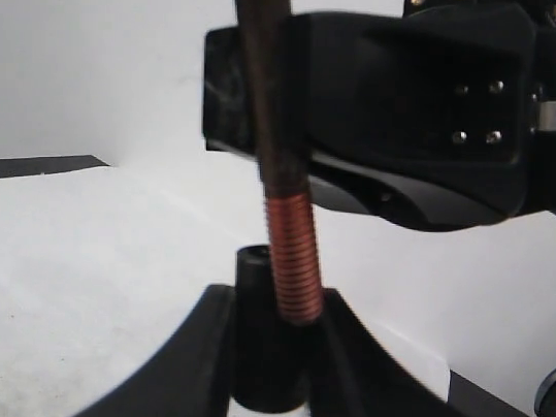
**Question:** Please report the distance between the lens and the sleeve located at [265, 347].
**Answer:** The distance between the lens and the sleeve located at [265, 347] is 107 mm.

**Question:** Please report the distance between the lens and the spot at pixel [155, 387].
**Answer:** The distance between the lens and the spot at pixel [155, 387] is 76 mm.

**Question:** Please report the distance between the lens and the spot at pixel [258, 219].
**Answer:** The distance between the lens and the spot at pixel [258, 219] is 788 mm.

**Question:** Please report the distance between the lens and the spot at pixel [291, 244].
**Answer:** The distance between the lens and the spot at pixel [291, 244] is 97 mm.

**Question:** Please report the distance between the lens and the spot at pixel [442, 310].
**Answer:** The distance between the lens and the spot at pixel [442, 310] is 709 mm.

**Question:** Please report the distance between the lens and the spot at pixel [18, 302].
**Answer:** The distance between the lens and the spot at pixel [18, 302] is 440 mm.

